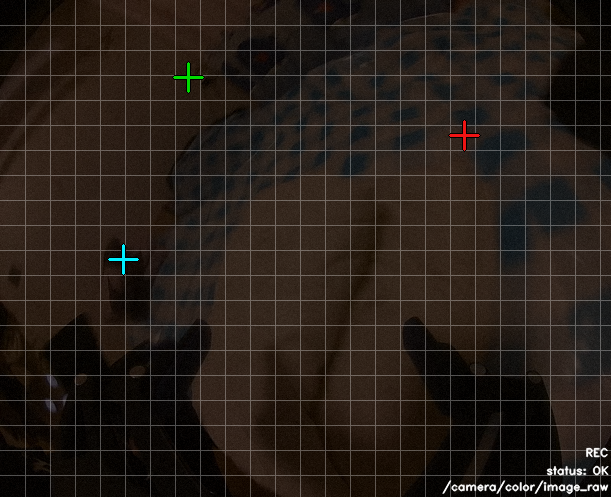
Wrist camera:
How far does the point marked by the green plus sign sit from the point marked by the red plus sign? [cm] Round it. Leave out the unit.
153

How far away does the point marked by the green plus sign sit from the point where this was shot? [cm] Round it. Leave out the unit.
100

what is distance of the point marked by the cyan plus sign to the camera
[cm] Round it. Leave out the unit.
68

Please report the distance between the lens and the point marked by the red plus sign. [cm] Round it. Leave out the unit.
23

